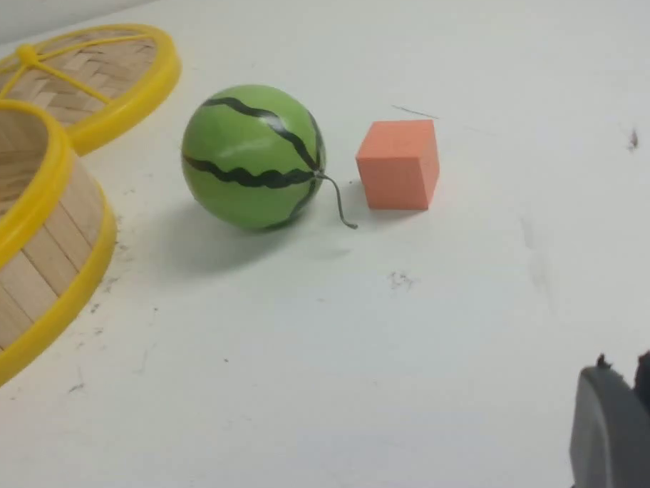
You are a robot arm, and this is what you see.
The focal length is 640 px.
How far are point <81, 190> and the basket at <5, 290> from each other in mm? No need to be exact.
Answer: 79
what is distance of the basket at <5, 290> to the camera
(in mm) No need to be exact.
Answer: 334
how far away is point <579, 307> from point <526, 184>
(in mm) No need to be exact.
Answer: 95
Between point <567, 242> and point <81, 190>, how much farther out is the latter in mm? No need to be exact.
Answer: 68
the depth at point <72, 220> in mm? No need to be exact.
Answer: 373
Given point <579, 307> and point <526, 184>, return the one farther from the camera.
Answer: point <526, 184>
At what distance from the camera does point <644, 97> appear in mm? No need to be exact.
Answer: 390
What's the z-distance of point <356, 192> from the camera in mm? No need to be exact.
Answer: 395
